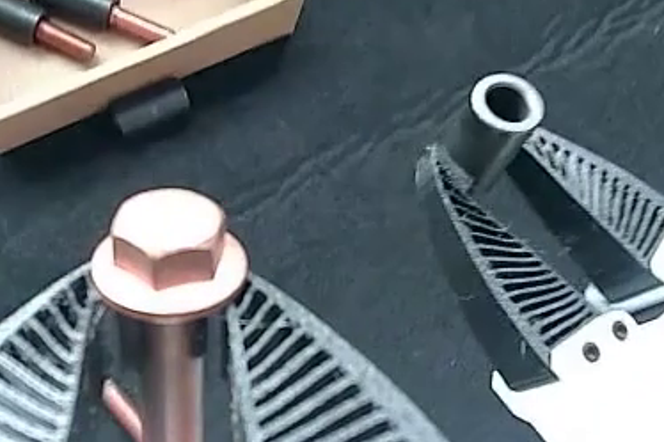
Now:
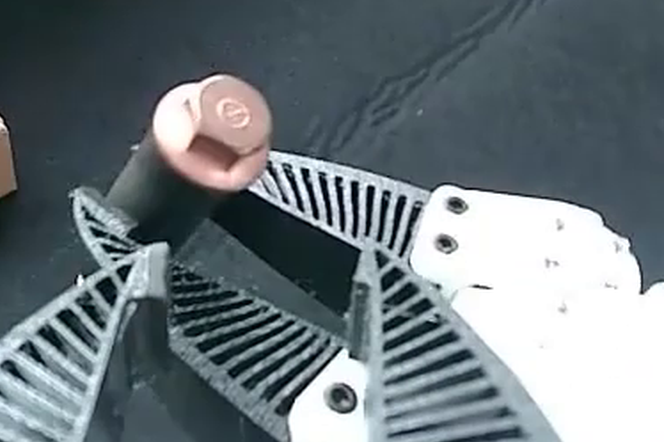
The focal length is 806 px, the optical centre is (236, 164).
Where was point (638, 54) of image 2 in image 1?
out of view
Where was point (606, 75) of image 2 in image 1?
out of view
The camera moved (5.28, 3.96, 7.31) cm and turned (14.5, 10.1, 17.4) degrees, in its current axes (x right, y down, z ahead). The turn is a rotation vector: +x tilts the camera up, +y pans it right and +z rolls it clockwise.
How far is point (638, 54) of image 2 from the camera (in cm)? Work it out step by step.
Match in image 1: out of view, so can't triangulate
Depth ~ 44.7 cm
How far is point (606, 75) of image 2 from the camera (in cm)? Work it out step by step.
Match in image 1: out of view, so can't triangulate
Depth ~ 43.5 cm
